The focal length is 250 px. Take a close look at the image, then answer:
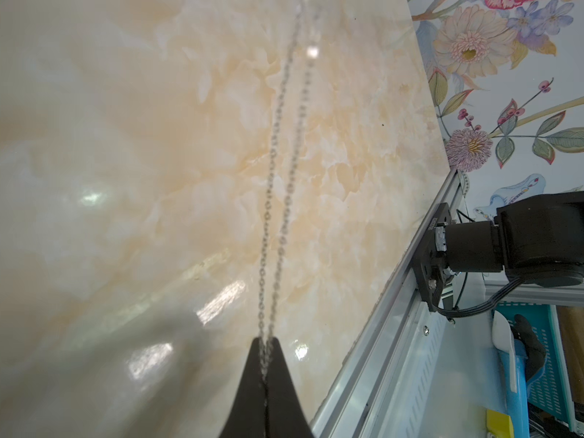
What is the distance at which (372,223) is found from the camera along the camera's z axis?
24.5cm

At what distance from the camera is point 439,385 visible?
12.41 inches

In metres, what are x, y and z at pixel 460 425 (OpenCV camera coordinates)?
(0.221, 0.255, 0.357)

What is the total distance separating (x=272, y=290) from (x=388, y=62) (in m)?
0.345

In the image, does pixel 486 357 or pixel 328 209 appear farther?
pixel 486 357

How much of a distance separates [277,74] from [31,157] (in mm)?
142

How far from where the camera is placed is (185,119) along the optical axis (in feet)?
0.362

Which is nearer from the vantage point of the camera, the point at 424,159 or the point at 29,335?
the point at 29,335

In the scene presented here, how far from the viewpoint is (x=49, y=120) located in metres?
0.073

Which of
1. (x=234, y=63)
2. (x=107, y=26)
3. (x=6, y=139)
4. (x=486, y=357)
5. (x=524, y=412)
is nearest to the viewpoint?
(x=6, y=139)

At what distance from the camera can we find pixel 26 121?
0.069 m

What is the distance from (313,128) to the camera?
0.190 m

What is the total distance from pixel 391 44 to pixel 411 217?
9.38 inches

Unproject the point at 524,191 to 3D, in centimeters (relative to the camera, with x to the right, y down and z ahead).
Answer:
(48.0, -5.4, 56.7)

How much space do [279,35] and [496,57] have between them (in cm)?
55.3

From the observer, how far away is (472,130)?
0.575 m

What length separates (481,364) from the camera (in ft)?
1.645

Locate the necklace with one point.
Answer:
(266,215)
